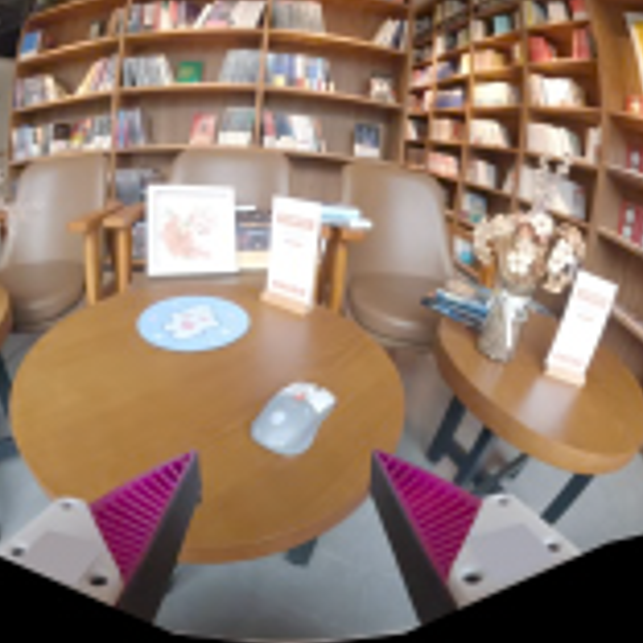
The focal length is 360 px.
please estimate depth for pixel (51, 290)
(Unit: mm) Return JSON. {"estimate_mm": 837}
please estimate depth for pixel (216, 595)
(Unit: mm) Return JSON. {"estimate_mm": 595}
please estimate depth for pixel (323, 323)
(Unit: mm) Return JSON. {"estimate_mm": 676}
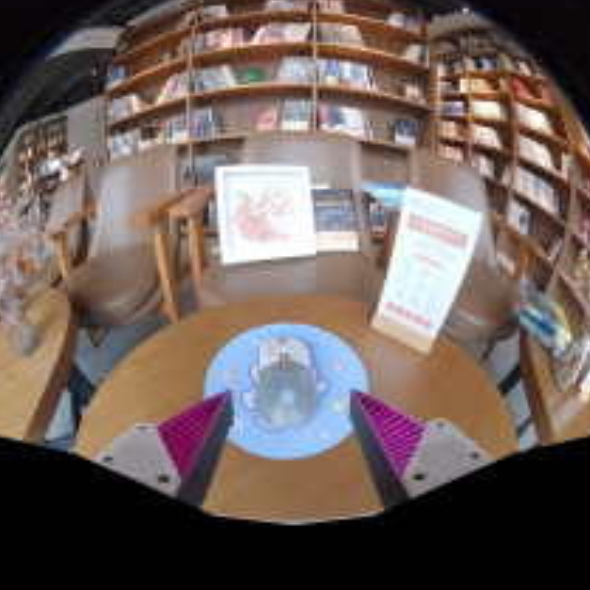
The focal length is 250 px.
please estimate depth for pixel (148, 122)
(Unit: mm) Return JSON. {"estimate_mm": 1403}
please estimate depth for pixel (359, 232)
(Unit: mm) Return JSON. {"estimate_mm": 800}
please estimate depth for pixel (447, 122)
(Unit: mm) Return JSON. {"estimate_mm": 2166}
